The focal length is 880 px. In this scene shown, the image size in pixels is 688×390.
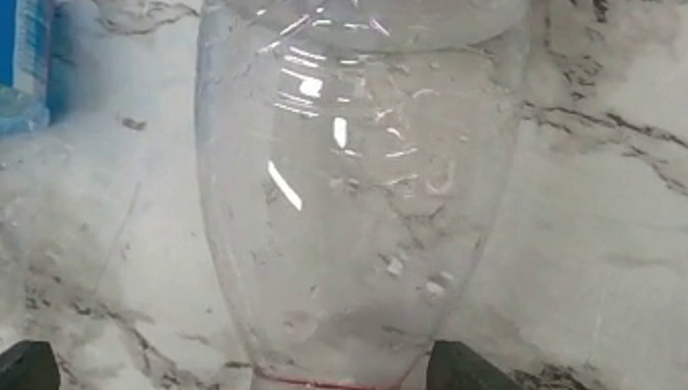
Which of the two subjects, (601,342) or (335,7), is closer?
(335,7)

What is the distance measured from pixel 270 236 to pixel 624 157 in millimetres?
77

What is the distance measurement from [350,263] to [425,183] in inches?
0.77

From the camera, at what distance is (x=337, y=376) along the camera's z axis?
0.520 ft

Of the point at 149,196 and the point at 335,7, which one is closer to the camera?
the point at 335,7

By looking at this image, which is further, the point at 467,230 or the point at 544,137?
the point at 544,137

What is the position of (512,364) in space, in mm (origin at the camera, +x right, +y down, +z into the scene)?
(35, 36, 186)

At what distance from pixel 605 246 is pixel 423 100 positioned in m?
0.053

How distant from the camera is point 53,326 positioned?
0.761 ft

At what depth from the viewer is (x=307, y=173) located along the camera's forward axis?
16.0 centimetres

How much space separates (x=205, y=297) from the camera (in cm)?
21.6

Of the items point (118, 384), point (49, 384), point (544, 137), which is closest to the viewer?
point (49, 384)

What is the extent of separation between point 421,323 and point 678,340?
2.05 inches

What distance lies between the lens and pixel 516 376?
185 millimetres

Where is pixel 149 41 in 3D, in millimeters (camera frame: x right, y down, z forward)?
(-53, -41, 238)

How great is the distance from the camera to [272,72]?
16.4 cm

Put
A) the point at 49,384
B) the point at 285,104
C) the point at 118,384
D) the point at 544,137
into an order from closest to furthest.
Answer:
the point at 49,384 → the point at 285,104 → the point at 544,137 → the point at 118,384

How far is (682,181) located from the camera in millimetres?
181

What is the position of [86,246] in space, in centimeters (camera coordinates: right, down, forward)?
(-7.0, 1.4, 23.3)

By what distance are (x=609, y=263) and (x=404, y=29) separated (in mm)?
65

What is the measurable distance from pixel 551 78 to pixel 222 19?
2.87 inches

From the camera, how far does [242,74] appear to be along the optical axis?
0.167 meters

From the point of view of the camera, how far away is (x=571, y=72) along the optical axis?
0.636ft
